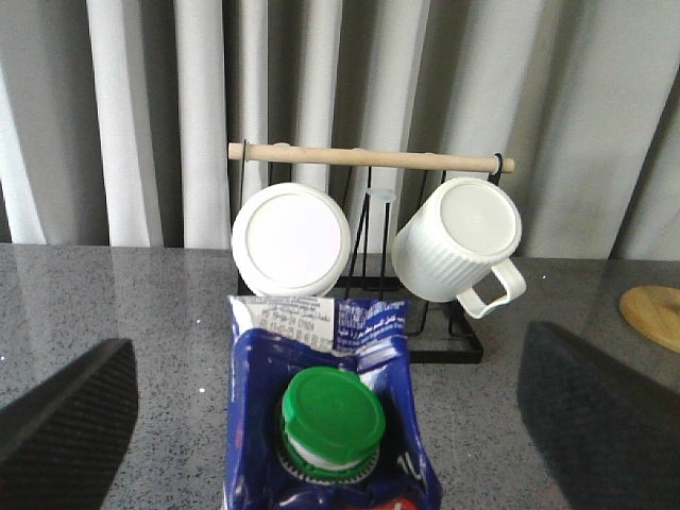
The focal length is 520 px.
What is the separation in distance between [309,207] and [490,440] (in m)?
0.22

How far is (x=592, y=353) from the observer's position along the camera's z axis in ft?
0.32

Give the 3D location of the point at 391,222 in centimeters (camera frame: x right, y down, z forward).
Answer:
(6.0, -1.3, 61.4)

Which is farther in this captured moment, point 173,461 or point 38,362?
point 38,362

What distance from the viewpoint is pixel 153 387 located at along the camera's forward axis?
1.367 feet

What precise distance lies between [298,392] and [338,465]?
0.02 m

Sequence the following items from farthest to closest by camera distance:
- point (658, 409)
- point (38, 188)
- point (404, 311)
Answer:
1. point (38, 188)
2. point (404, 311)
3. point (658, 409)

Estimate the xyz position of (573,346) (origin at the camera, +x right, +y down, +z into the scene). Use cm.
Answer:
(4.4, 2.2, 10.0)

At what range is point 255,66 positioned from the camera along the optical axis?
0.52 metres

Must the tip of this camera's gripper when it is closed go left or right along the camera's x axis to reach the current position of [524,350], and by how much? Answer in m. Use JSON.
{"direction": "right", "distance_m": 0.042}

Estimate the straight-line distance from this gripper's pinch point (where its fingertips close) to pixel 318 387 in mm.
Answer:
44

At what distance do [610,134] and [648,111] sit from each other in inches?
1.76

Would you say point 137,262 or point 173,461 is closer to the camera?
point 173,461

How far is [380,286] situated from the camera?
0.52 m

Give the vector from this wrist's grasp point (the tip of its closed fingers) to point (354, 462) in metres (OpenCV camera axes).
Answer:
(0.004, 0.031, 0.030)

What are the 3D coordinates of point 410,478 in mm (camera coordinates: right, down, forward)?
(20, 69, 148)

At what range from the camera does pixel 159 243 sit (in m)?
0.62

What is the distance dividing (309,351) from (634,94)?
1.851ft

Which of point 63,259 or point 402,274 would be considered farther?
point 63,259

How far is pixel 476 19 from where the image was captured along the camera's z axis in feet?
1.78

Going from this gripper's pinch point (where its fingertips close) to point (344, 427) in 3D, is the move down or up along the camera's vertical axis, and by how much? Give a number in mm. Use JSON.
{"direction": "down", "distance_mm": 22}

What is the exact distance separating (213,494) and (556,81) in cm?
55.5

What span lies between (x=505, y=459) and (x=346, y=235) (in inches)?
7.86

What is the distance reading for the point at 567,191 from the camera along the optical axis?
645mm

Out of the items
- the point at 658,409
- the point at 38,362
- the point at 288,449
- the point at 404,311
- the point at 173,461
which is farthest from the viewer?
the point at 38,362

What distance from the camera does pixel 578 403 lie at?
0.10m

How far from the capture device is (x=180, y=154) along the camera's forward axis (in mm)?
605
